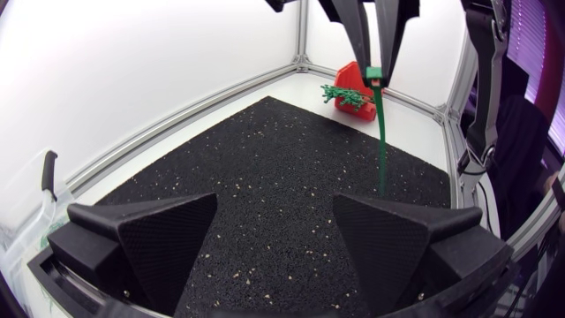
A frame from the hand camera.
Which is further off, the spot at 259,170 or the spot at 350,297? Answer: spot at 259,170
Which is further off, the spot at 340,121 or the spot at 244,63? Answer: spot at 244,63
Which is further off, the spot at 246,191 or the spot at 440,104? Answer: spot at 440,104
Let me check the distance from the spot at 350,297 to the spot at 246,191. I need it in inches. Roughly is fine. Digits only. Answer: 9
